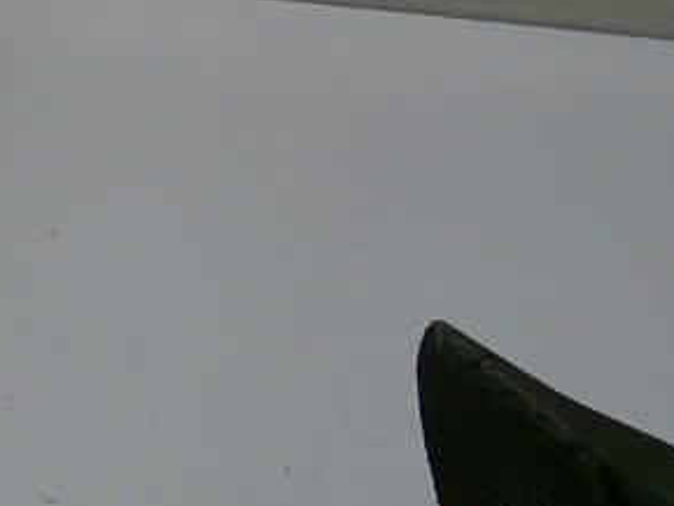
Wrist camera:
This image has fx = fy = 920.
the spot at (276,248) observed depth: 54.1 cm
the spot at (141,31) distance from lens: 66.7 cm
farther from viewpoint the spot at (33,343) vs the spot at (141,61): the spot at (141,61)
viewer distance to the spot at (607,82): 73.5 cm
the spot at (591,425) depth from viewpoint: 10.5 cm
Euclidean the spot at (591,425)–the spot at (276,248): 44.1 cm
depth reading for the spot at (432,208): 59.3 cm
